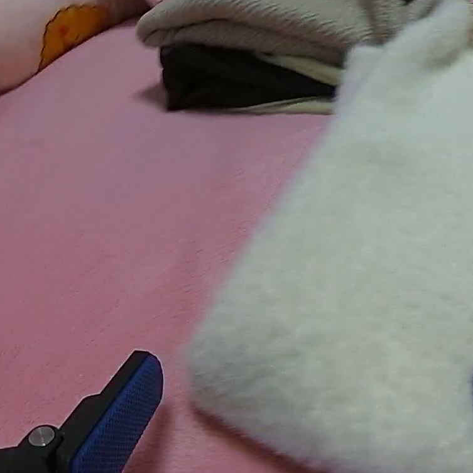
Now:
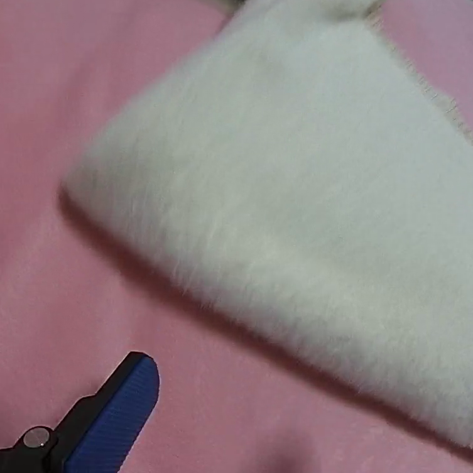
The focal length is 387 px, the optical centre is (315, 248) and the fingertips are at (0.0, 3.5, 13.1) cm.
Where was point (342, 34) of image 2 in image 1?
[457, 76]
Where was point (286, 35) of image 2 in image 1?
[393, 115]
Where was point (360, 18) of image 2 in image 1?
[466, 50]
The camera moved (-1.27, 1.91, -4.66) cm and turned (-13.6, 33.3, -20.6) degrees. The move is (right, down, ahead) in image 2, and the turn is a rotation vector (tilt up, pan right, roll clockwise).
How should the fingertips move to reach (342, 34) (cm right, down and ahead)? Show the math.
Match in image 1: (457, 76)
Lens distortion: too large to triangulate
Estimated depth ≈ 24.6 cm
Right of the camera ≈ 1.9 cm
Down from the camera ≈ -15.3 cm
Offset = (right, down, depth) - fingertips = (1.9, -15.3, 24.6) - (0.0, 3.5, 13.1) = (1.9, -18.8, 11.5) cm
Between the fingers? no
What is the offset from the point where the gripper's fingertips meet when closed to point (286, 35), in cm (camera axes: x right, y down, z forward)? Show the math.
Match in image 1: (393, 115)
Lens distortion: too large to triangulate
Estimated depth ≈ 20.8 cm
Right of the camera ≈ -1.8 cm
Down from the camera ≈ -12.8 cm
Offset = (right, down, depth) - fingertips = (-1.8, -12.8, 20.8) - (0.0, 3.5, 13.1) = (-1.8, -16.3, 7.7) cm
Between the fingers? no
